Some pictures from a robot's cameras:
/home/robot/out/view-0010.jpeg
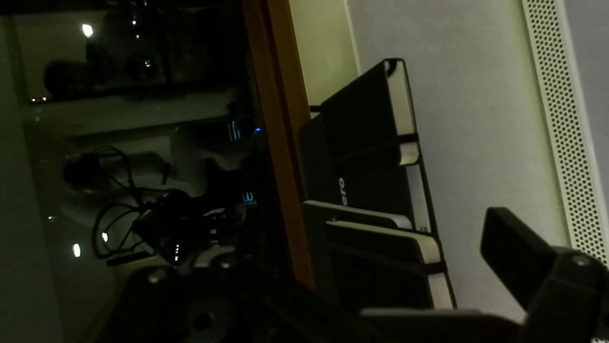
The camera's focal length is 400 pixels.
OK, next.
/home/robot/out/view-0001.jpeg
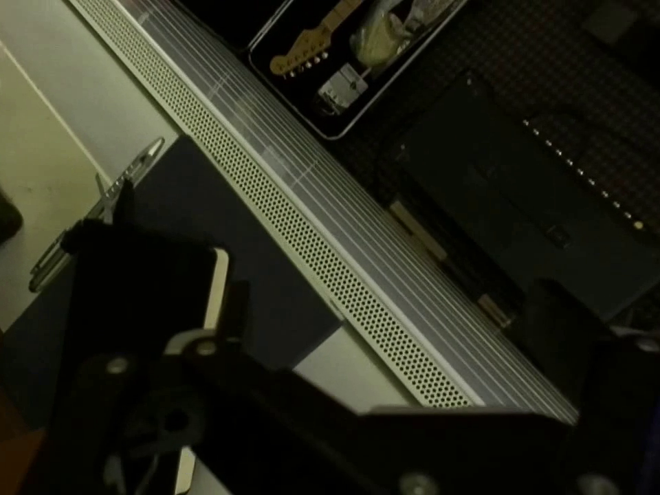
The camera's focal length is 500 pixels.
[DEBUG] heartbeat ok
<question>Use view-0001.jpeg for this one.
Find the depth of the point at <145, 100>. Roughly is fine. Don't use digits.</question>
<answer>Fifty-three centimetres</answer>
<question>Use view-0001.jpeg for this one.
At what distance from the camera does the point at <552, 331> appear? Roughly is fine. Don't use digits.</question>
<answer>Fifteen centimetres</answer>
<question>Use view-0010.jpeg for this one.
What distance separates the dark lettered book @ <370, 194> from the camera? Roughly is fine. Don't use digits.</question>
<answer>Thirty-three centimetres</answer>
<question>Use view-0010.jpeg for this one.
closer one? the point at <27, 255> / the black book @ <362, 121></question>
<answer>The black book @ <362, 121></answer>
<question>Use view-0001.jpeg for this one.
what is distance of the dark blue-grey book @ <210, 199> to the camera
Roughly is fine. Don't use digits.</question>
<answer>Twenty-eight centimetres</answer>
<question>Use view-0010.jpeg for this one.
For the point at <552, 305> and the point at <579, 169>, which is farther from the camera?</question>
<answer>The point at <579, 169></answer>
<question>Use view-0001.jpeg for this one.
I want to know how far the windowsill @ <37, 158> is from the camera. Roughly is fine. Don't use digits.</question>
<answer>Thirty-three centimetres</answer>
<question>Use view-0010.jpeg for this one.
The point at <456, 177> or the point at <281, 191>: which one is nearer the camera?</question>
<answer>The point at <456, 177></answer>
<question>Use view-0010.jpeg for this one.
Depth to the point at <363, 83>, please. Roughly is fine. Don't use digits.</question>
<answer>Twenty-eight centimetres</answer>
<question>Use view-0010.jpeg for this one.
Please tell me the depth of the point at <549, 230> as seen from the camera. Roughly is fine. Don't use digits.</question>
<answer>Forty centimetres</answer>
